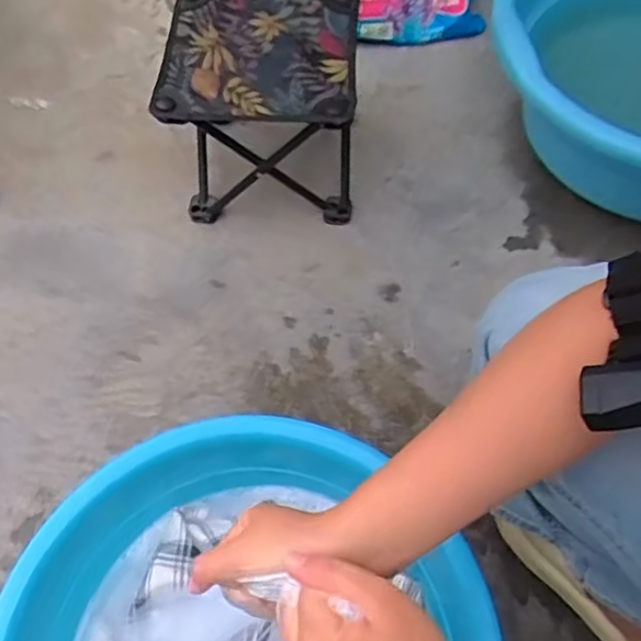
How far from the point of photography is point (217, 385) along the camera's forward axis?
0.937 m

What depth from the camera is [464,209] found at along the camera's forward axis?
1.080 m

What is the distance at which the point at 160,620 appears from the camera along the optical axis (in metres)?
0.717

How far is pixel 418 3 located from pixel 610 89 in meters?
0.442

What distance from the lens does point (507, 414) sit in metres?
0.411

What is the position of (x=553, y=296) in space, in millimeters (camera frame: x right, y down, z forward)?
(163, -16, 481)

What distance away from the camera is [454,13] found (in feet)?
4.091

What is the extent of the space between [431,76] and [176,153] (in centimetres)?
50.9

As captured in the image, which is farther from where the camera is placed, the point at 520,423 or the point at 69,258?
the point at 69,258

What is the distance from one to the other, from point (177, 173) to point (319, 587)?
82.9cm

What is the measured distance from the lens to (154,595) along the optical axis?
0.731 meters

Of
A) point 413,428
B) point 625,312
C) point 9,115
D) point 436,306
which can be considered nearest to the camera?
point 625,312

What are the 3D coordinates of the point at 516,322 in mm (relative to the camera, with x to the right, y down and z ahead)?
(138, 1, 487)

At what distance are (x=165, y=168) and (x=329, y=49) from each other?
318mm

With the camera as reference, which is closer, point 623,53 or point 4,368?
point 4,368

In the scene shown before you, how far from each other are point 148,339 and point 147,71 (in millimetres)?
576

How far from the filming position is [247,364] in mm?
952

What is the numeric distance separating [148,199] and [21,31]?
1.465 feet

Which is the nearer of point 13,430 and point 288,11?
point 13,430

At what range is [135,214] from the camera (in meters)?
1.071

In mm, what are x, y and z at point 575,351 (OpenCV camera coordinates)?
(150, 18, 404)

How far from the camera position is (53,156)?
1.132 metres

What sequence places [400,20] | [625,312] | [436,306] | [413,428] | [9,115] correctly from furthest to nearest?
1. [400,20]
2. [9,115]
3. [436,306]
4. [413,428]
5. [625,312]
